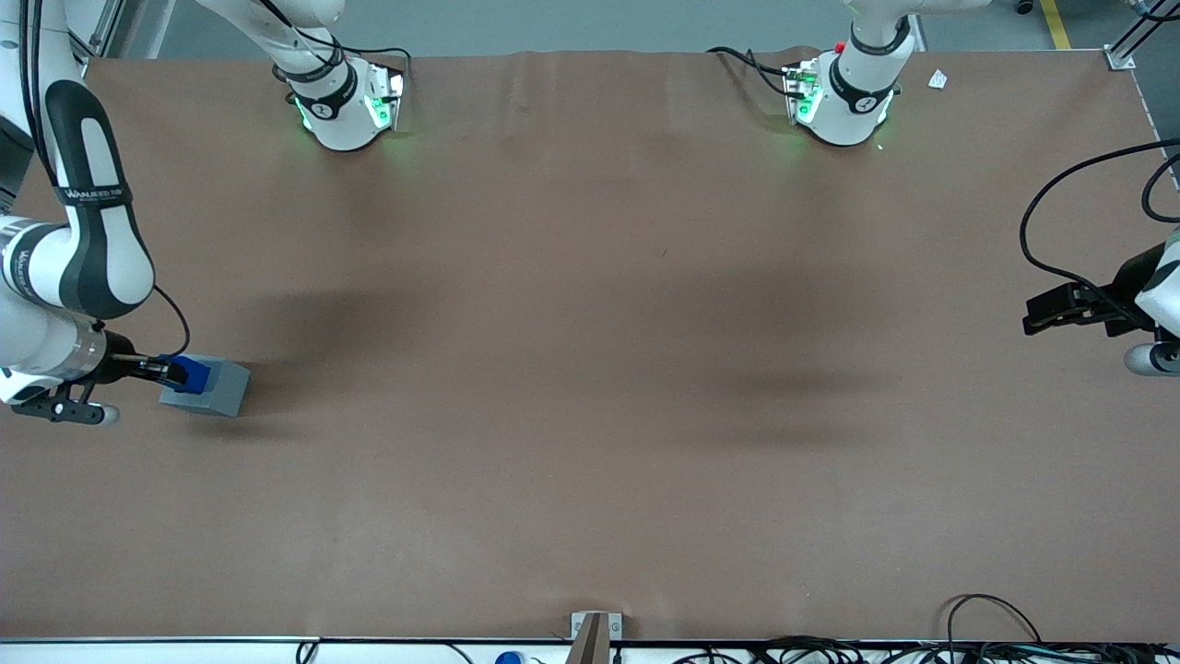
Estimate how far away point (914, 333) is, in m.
1.128
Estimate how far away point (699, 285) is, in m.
1.170
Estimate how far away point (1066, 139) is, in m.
1.275
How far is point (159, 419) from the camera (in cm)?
109.6
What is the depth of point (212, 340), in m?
1.154
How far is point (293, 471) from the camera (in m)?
1.064
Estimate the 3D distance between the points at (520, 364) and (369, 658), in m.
0.533
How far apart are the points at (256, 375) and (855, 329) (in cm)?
111.6
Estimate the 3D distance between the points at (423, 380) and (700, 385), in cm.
50.6
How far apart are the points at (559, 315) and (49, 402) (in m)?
0.747
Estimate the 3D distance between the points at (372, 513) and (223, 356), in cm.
42.5
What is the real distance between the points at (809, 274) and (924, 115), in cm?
47.2
